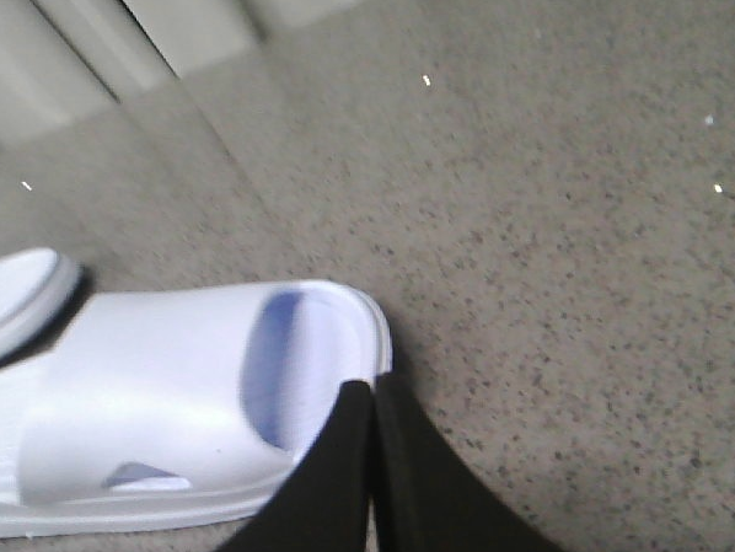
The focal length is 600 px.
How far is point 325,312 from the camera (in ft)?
0.81

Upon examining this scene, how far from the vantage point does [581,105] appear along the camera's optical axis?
29.9 cm

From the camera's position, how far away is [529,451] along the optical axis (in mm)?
193

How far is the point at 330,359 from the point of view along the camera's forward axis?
231 millimetres

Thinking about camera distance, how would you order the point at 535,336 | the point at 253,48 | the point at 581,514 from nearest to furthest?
the point at 581,514, the point at 535,336, the point at 253,48

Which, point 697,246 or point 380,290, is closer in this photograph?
point 697,246

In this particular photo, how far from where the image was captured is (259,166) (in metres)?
0.40

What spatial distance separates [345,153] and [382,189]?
5.4cm

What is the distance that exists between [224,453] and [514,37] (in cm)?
30.3

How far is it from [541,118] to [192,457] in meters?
0.23

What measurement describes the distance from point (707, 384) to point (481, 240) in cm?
10.8

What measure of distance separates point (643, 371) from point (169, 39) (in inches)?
21.22

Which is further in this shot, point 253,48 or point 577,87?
point 253,48

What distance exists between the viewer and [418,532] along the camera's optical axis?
0.221ft

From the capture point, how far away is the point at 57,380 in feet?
0.73

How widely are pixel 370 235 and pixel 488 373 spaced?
10.7 centimetres

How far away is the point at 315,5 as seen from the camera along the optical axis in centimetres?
55.1

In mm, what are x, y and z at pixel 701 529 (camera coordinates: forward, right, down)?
(160, 87, 66)

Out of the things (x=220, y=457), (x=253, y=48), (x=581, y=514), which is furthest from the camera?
(x=253, y=48)

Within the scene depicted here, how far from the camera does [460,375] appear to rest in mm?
223

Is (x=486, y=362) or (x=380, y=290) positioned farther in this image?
(x=380, y=290)

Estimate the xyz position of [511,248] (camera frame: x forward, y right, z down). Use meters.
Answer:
(0.254, 0.061, -0.011)

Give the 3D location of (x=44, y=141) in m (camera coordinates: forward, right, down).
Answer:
(0.628, -0.333, -0.139)
